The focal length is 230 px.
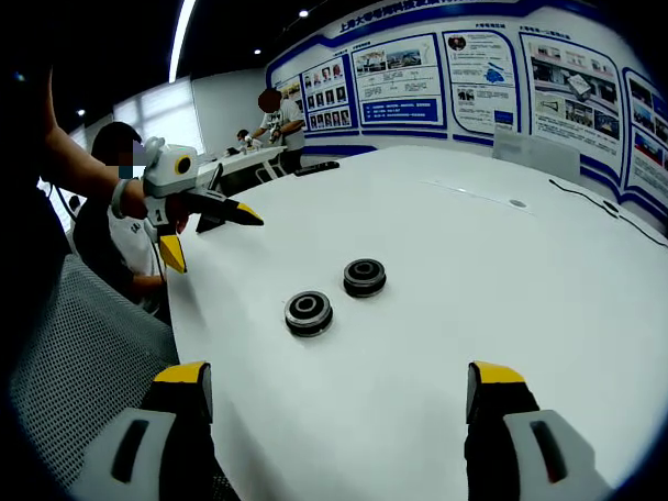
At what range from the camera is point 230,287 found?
266 millimetres

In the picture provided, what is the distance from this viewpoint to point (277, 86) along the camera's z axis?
348.6 centimetres

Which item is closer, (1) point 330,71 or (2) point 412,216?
(2) point 412,216

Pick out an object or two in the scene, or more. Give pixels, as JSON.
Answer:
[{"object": "dark ring", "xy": [289, 316]}]

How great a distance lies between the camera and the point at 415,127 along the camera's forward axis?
2121mm

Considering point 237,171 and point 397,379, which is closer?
point 397,379

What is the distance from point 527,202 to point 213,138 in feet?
14.947

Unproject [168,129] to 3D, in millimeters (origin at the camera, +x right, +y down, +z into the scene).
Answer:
(-2980, -2204, 2971)

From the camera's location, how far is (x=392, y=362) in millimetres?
158

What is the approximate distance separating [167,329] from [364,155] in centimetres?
93.1

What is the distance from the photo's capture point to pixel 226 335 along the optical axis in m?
0.200

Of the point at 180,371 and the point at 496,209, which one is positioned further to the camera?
the point at 496,209

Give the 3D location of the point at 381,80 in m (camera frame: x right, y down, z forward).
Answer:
(0.521, -1.917, 2.069)

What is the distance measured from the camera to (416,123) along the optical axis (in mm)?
2083

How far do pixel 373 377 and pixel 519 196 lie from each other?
0.534m

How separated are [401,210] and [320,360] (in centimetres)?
30.3

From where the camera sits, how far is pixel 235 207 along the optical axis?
28.1 centimetres

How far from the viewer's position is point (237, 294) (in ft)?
0.827
